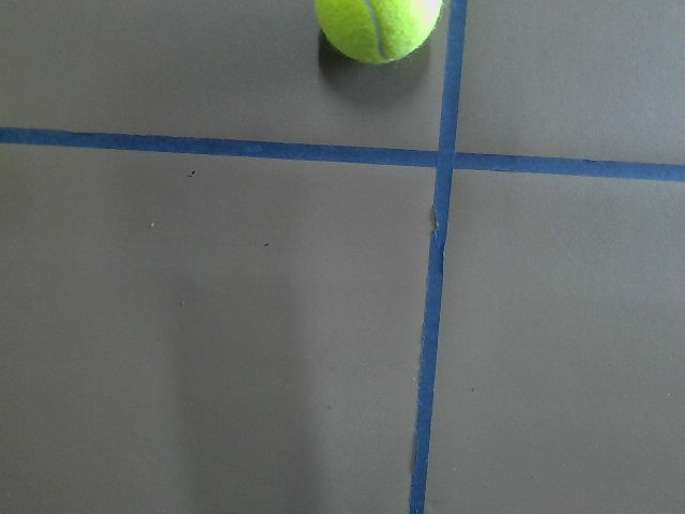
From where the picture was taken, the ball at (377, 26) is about 249 mm away.
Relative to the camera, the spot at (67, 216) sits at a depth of 321 mm.
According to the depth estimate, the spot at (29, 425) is 338 mm from the camera.
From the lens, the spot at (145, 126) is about 313 mm away.
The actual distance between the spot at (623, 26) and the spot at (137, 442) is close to 410 mm.
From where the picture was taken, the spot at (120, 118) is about 313 mm away.
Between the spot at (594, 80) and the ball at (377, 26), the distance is 146 mm.
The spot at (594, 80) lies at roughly 301 mm from the camera.
